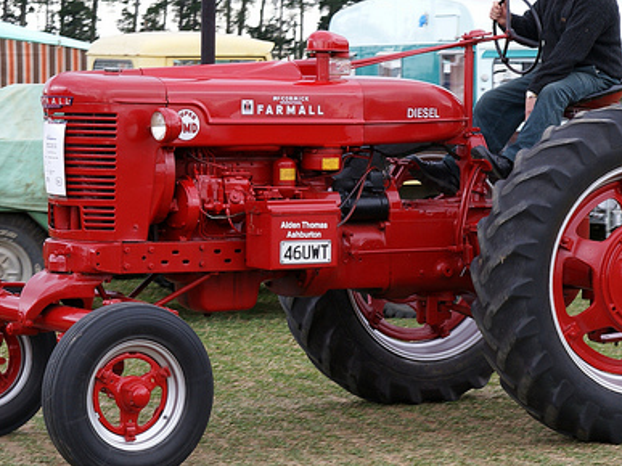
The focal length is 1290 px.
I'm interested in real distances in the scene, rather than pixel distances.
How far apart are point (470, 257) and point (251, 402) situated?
52.7 inches

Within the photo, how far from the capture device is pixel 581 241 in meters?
5.56

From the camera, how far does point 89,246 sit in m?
5.24

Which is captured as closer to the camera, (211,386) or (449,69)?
(211,386)

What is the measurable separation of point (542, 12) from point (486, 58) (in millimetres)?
9465

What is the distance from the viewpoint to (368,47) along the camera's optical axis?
17.2m

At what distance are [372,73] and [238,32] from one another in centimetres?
3569

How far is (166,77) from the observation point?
5.43 meters

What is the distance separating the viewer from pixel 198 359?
496cm

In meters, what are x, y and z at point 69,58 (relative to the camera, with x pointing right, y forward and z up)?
(-3.68, 19.79, 2.66)

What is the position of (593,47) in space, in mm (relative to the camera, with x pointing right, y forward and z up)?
(1299, 5895, 852)

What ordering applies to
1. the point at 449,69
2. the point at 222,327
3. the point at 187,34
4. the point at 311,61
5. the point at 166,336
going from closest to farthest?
the point at 166,336, the point at 311,61, the point at 222,327, the point at 449,69, the point at 187,34

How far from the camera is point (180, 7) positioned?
50739 millimetres

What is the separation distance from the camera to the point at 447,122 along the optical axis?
5.93m

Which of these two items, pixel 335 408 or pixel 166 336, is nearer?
pixel 166 336

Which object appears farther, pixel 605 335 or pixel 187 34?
pixel 187 34

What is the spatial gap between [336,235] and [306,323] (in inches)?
37.4

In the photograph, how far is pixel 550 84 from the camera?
581cm

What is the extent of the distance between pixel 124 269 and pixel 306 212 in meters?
0.78

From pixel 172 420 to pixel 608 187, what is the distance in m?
2.13

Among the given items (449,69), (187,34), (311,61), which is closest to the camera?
(311,61)

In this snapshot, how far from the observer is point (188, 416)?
4.95 meters

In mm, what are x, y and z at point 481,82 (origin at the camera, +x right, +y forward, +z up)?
(2058, 15554, 1815)
